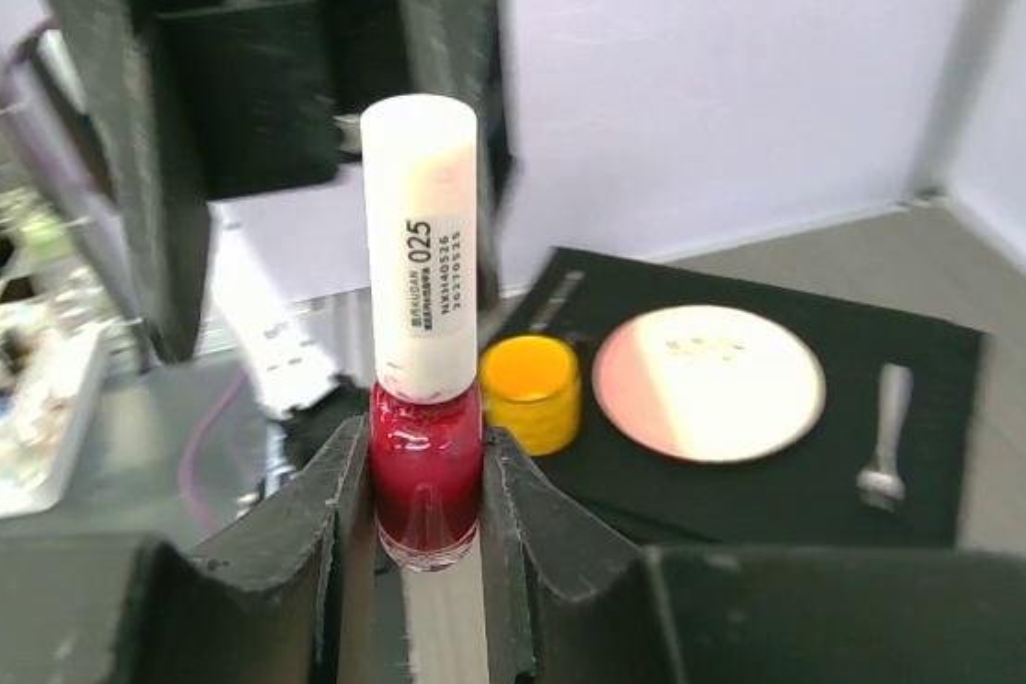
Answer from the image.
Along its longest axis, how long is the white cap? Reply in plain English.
The longest measurement of the white cap is around 5 centimeters.
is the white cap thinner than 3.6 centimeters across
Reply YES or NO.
YES
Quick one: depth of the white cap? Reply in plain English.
The distance between the lens and the white cap is 9 centimeters.
